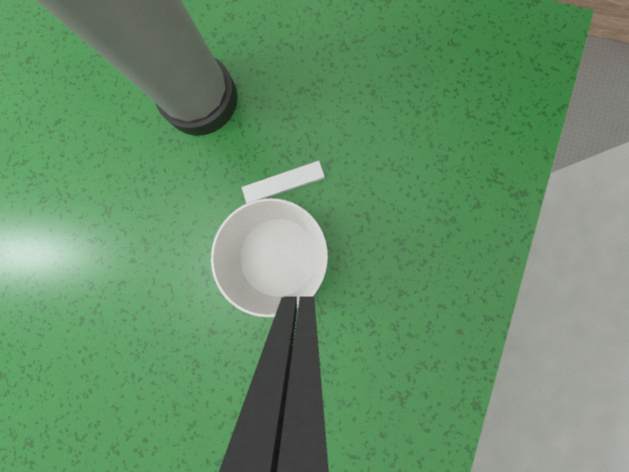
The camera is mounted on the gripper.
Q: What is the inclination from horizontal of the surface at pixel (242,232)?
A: 67°
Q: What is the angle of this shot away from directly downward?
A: 7°
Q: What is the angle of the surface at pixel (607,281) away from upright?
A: 0°
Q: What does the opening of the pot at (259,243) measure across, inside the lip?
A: 10 centimeters
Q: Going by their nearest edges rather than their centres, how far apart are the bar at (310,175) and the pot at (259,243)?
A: 2 centimeters
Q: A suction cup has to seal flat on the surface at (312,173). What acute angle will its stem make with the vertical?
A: 0°
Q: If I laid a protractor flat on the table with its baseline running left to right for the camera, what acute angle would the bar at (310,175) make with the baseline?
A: 18°
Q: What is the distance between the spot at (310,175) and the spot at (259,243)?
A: 9 centimeters
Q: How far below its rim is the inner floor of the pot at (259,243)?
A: 4 centimeters
